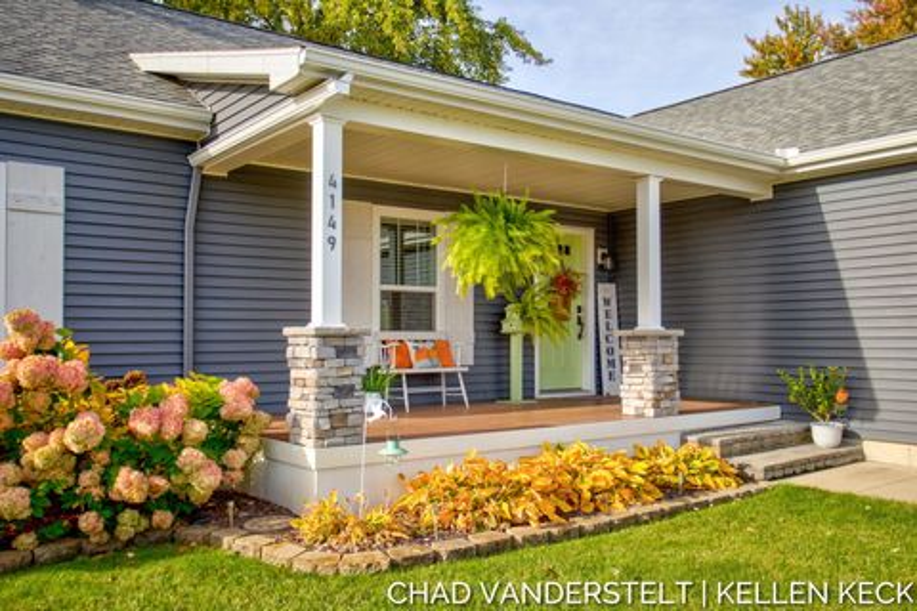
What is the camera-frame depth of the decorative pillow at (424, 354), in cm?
725.8
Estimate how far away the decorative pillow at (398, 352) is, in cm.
700.4
